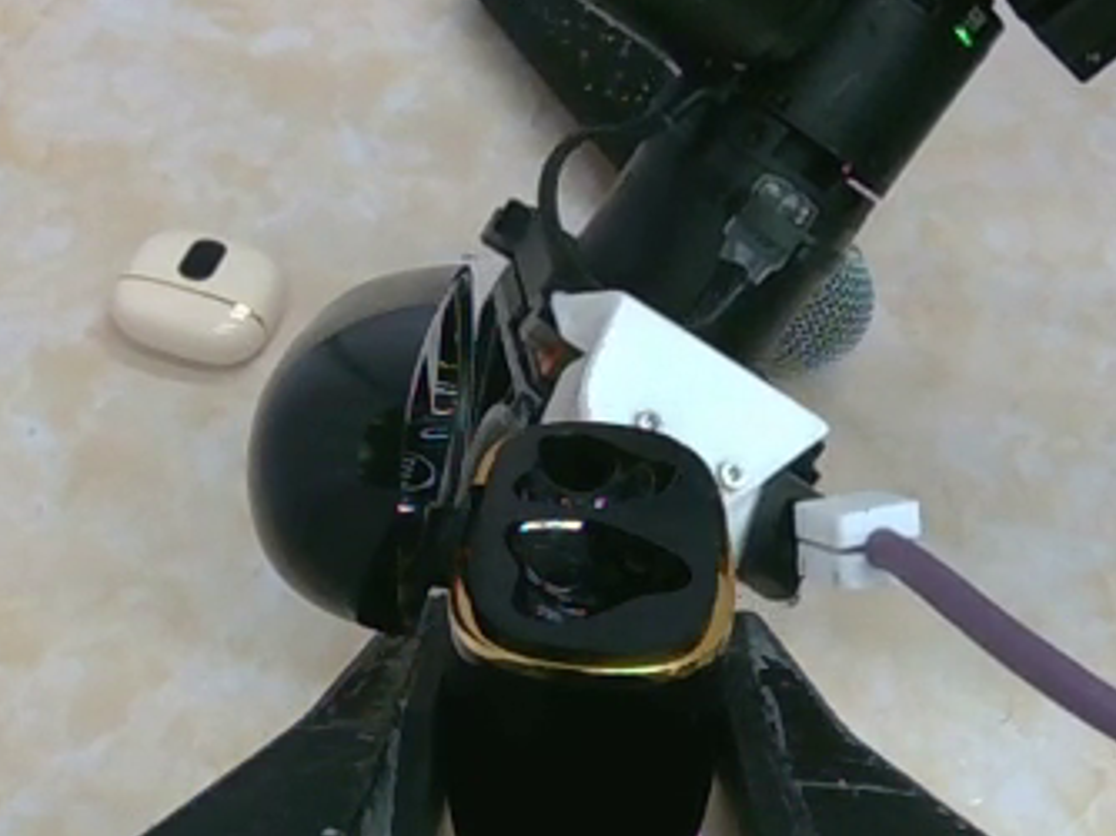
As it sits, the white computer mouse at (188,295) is 2.4 centimetres tall.
